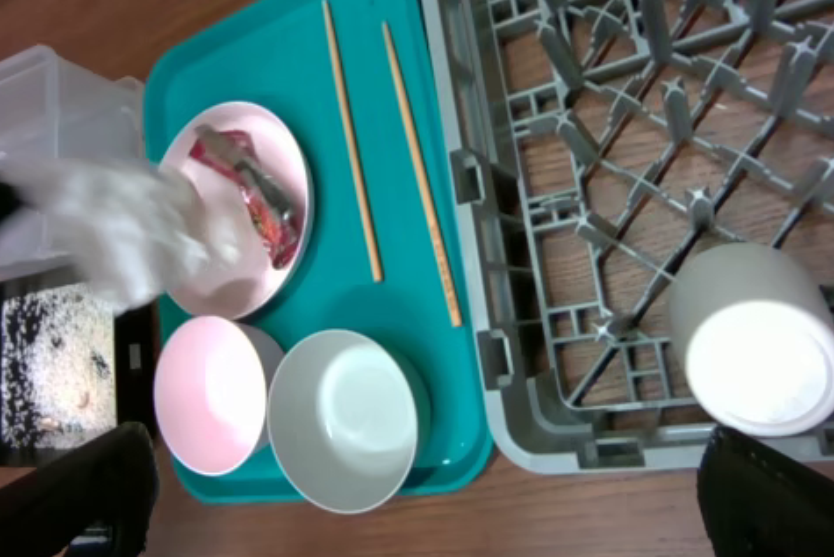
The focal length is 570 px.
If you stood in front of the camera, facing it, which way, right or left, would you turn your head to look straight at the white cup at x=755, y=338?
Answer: left
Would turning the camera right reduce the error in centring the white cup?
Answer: yes
